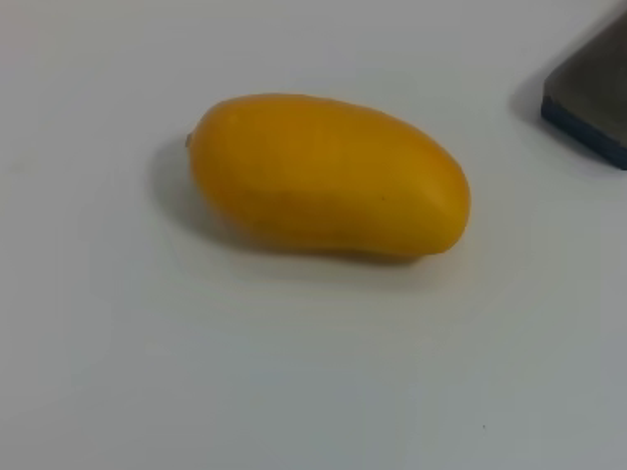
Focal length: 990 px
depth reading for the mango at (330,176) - 33 centimetres.
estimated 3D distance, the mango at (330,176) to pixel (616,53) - 14 centimetres.
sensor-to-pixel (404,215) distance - 34 centimetres.
